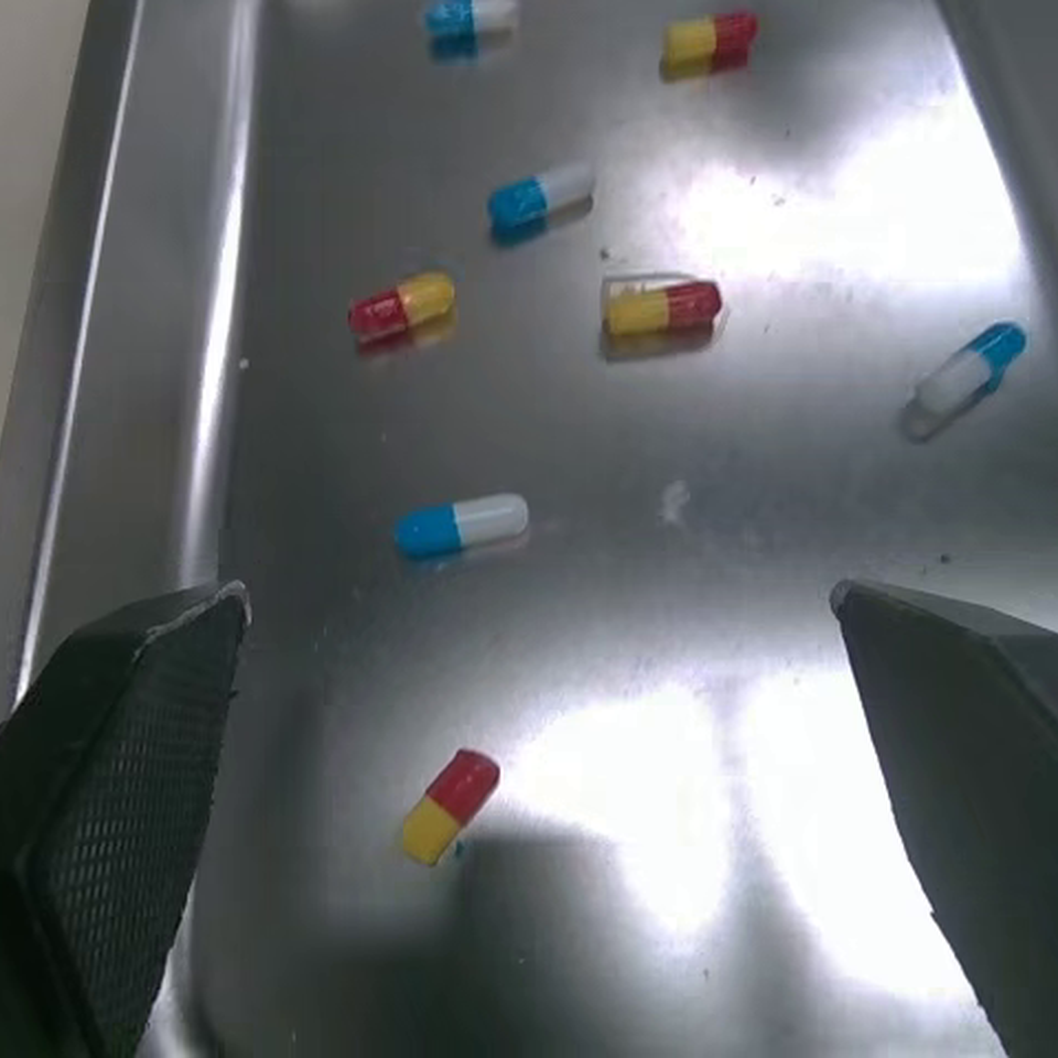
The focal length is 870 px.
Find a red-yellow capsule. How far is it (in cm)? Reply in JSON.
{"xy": [446, 807], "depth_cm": 12.8}
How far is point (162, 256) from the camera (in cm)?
16.5
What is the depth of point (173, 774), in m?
0.078
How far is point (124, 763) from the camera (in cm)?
6.8
